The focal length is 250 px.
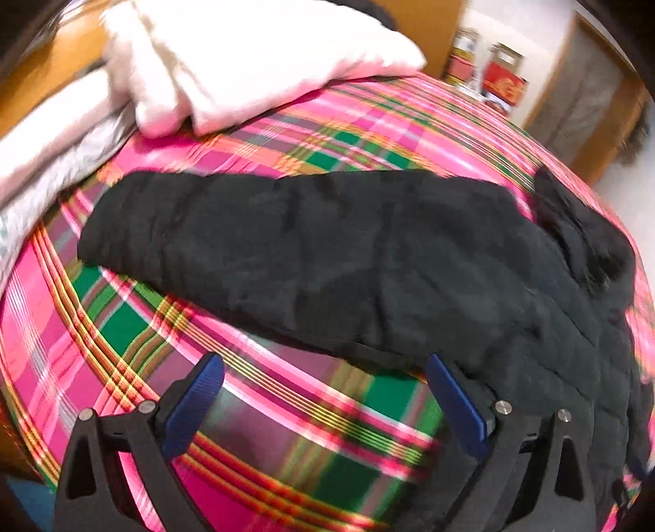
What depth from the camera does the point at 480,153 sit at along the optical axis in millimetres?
355

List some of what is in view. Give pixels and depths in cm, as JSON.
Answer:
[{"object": "sleeve", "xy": [287, 253], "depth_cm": 15.6}]

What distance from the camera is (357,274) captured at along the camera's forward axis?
0.150 m

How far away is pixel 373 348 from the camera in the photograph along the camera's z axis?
5.56 inches

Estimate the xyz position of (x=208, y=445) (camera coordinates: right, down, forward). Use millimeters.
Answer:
(-68, 97, 114)

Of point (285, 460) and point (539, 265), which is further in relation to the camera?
point (539, 265)

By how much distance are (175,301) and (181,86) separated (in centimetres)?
26.4

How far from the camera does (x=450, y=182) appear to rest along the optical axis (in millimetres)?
154

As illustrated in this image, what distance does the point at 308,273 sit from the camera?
0.152 metres

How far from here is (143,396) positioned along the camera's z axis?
118 mm

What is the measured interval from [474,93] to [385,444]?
2.406 metres

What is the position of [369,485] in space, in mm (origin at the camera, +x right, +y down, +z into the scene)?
(28, 125, 116)

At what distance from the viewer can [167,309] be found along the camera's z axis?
0.150 meters

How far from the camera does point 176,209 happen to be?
15.7cm

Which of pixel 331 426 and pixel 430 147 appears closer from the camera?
pixel 331 426

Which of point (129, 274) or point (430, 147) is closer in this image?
point (129, 274)

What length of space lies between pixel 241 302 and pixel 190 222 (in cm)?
6.9

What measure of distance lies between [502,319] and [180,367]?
0.694 feet
